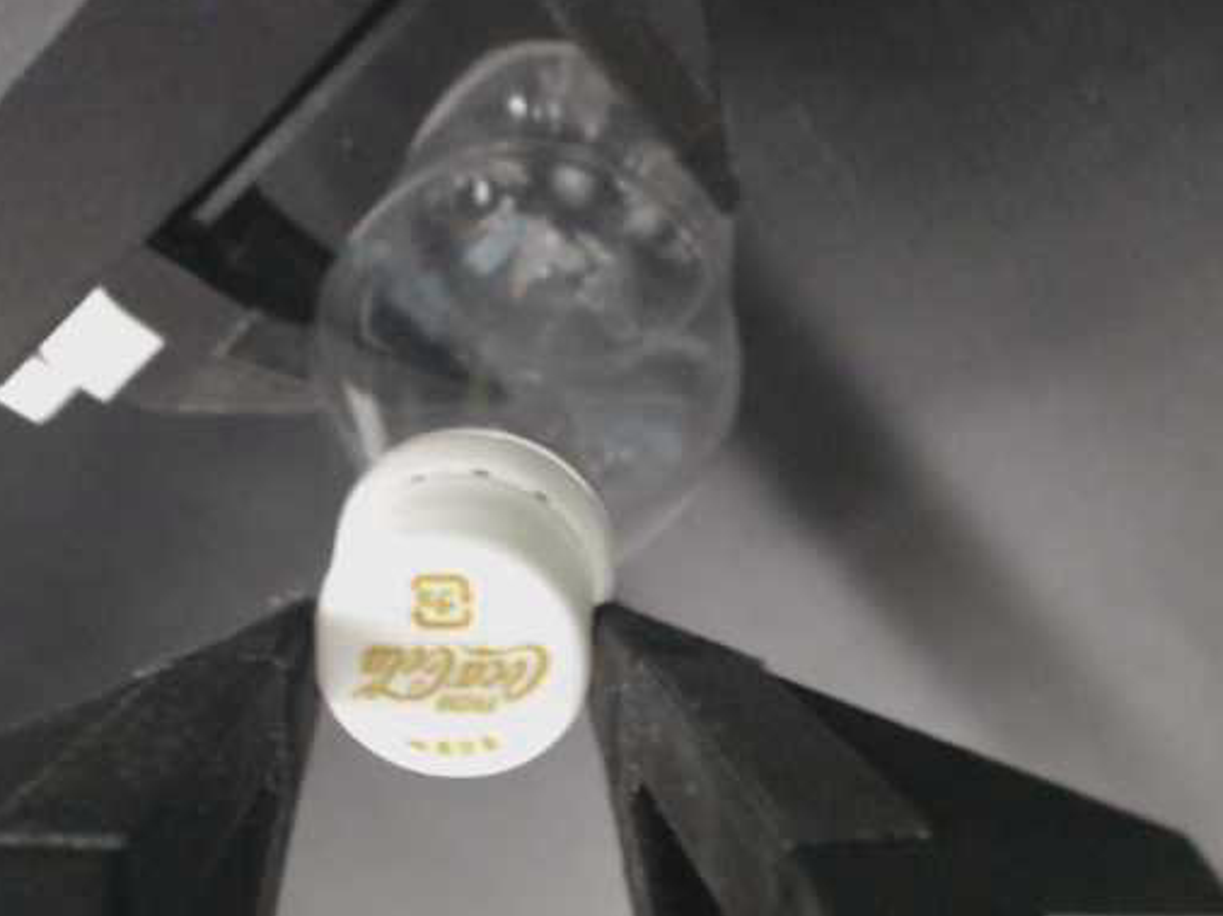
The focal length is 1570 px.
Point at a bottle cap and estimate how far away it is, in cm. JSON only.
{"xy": [455, 636], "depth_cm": 15.3}
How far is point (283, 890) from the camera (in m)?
0.400
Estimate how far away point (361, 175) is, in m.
0.303
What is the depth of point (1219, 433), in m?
0.304
